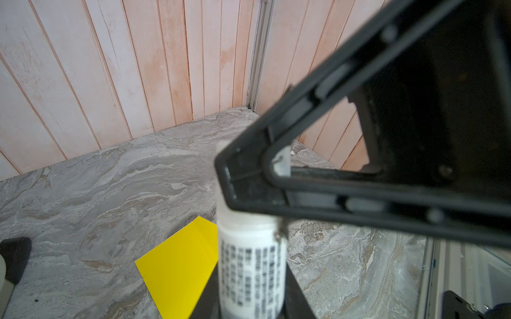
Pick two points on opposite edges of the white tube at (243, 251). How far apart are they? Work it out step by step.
Physical size ≈ 2.3 cm
Edges: (218, 251), (286, 251)
Size in the image = 286 − 218 = 68 px
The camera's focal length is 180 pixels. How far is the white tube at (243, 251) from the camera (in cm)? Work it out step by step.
Depth = focal length × physical size / size in the image = 180 × 2.3 / 68 = 6.1 cm
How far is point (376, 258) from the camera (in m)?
0.380
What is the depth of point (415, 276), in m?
0.367
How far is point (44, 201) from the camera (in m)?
0.348
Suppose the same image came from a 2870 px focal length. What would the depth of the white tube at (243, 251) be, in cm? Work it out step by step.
Depth = focal length × physical size / size in the image = 2870 × 2.3 / 68 = 97.1 cm
